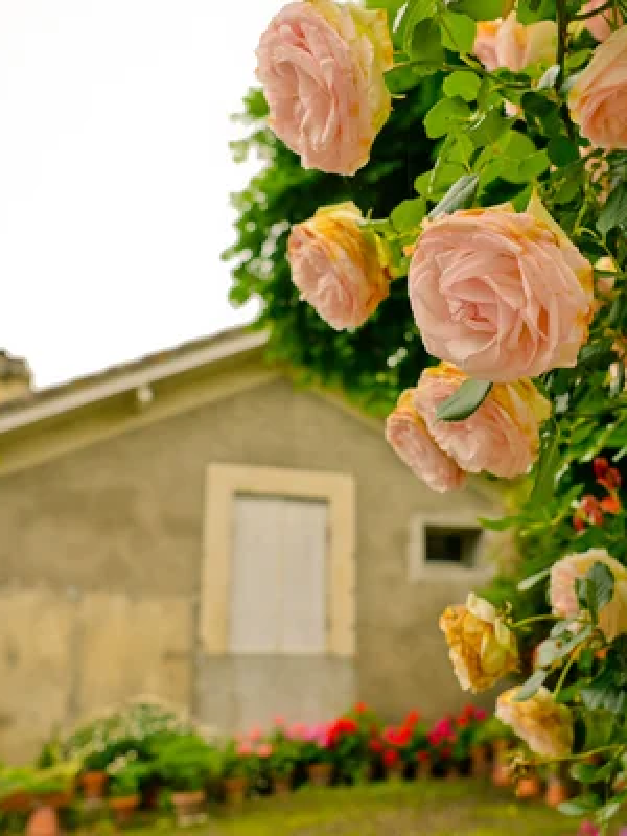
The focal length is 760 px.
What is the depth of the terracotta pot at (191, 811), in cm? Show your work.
Edge pixels: (170, 800), (205, 800)
Actual size ≈ 27.2 cm
Size in pixels = 205 - 170 = 35 px
Depth = focal length × actual size / size in pixels = 760 × 27.2 / 35 = 590.6 cm
